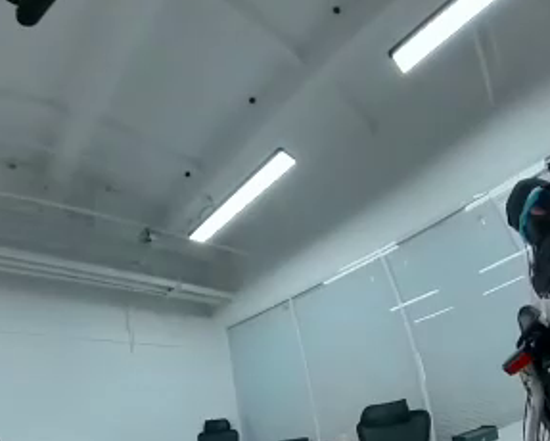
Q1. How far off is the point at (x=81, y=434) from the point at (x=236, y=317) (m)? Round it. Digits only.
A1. 2.3

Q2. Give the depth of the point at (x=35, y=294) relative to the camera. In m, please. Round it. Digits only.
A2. 2.2

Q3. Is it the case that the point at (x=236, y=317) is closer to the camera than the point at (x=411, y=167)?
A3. no

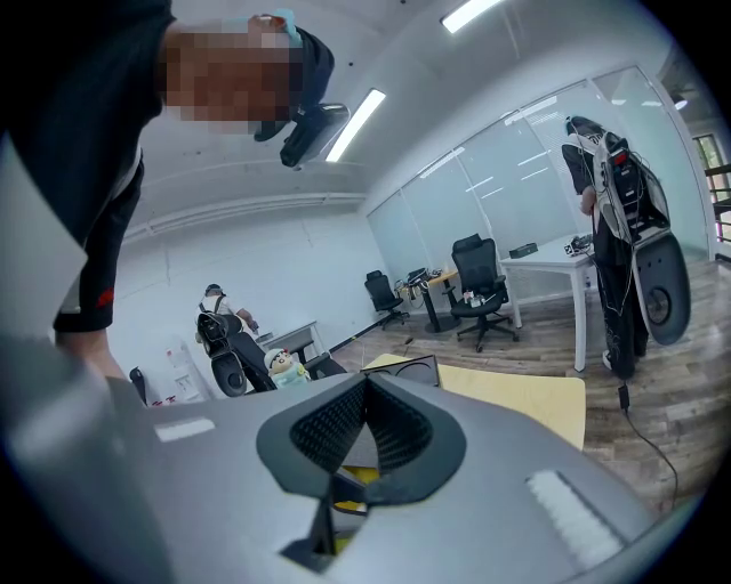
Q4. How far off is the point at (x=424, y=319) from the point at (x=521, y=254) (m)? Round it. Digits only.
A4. 1.8

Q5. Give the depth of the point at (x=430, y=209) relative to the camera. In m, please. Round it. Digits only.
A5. 2.4

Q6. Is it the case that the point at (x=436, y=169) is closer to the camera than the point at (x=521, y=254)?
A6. no

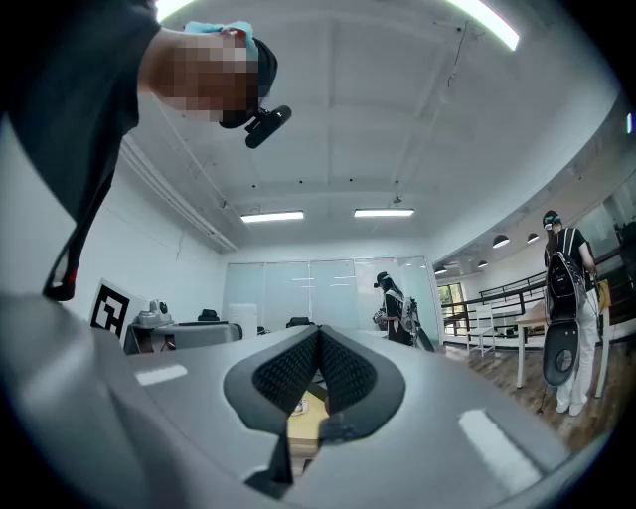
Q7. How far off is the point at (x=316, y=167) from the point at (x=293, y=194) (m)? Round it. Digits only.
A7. 0.7

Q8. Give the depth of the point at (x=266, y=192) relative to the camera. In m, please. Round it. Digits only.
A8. 2.9

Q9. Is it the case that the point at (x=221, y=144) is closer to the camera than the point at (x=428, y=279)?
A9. yes

